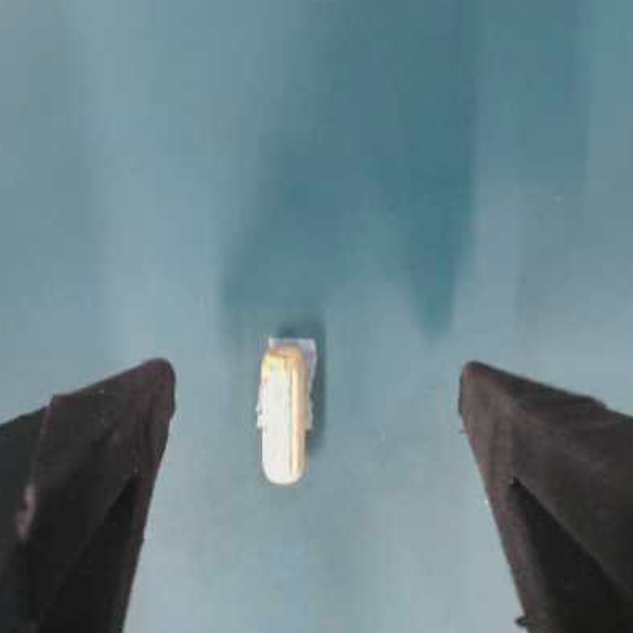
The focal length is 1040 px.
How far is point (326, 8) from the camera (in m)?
0.14
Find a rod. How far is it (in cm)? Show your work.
Pixel: (283, 414)
Opposite edges: (279, 485), (291, 338)
Apparent size = √((291 - 279)² + (485 - 338)²) = 147 px
True size ≈ 2.3 cm
Depth = focal length · true size / apparent size = 1040 · 2.3 / 147 = 16.3 cm
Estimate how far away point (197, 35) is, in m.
0.14
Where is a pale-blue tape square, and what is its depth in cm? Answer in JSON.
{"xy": [302, 370], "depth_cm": 15.6}
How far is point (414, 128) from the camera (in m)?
0.15
